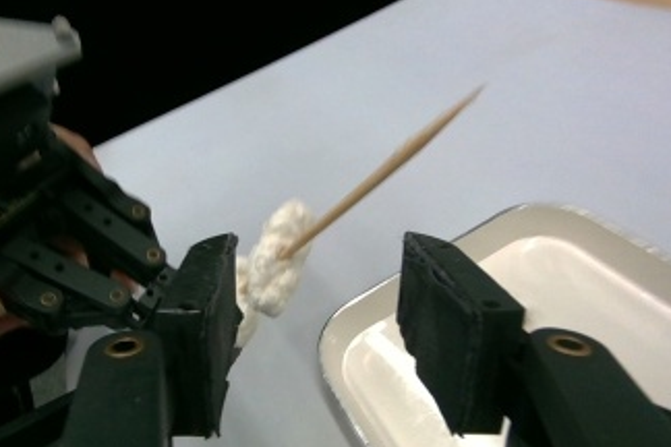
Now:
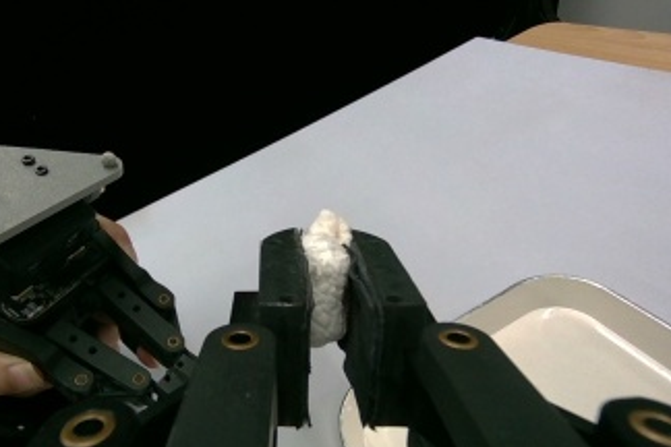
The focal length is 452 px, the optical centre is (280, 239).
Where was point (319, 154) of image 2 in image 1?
[293, 87]
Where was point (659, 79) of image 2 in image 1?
[647, 15]
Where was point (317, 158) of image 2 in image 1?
[290, 91]
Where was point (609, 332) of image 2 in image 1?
[596, 262]
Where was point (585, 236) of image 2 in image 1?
[571, 170]
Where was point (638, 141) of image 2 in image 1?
[625, 76]
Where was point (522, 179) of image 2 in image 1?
[507, 112]
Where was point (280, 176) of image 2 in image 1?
[250, 110]
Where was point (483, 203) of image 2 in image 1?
[466, 137]
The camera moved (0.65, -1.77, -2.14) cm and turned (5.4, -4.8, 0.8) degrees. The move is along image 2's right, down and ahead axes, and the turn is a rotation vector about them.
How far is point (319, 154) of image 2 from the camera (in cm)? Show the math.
Same point in image 1: (293, 87)
Lens distortion: small
With the camera's turn undone = (293, 87) rotated by (-5.4, 4.8, -0.8) degrees = (328, 132)
Parallax in y = 132 − 154 = -22 px
Pixels from centre = 132 − 239 = -107 px
Depth = (focal length × move down − pixels from centre × move ahead) ÷ parallax = (452 × (-1.77) − (-107) × (-2.14)) ÷ (-22) = (-800.04 − 228.98) ÷ (-22) = -1029.02 ÷ (-22) = 46.8 cm
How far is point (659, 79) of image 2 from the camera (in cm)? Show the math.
Same point in image 1: (647, 15)
Lens distortion: small
With the camera's turn undone = (647, 15) rotated by (-5.4, 4.8, -0.8) degrees = (693, 46)
Parallax in x = 693 − 659 = 34 px
Pixels from centre = 693 − 280 = 413 px
Depth = (focal length × move right − pixels from centre × move ahead) ÷ parallax = (452 × 0.65 − 413 × (-2.14)) ÷ 34 = (293.8 − (-883.82)) ÷ 34 = 1177.62 ÷ 34 = 34.6 cm
